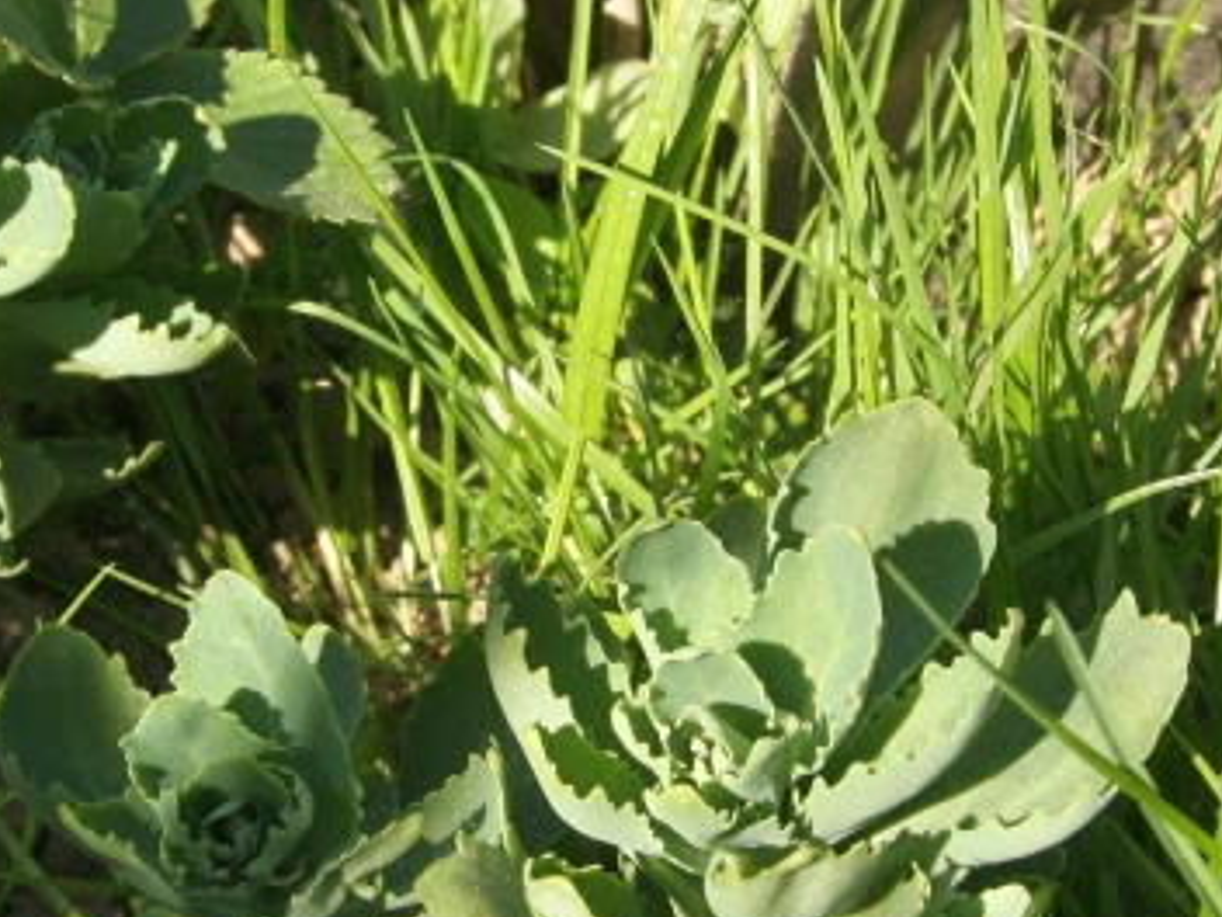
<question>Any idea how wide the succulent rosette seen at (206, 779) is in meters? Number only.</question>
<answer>0.064</answer>
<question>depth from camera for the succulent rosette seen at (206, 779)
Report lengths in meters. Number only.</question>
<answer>0.629</answer>
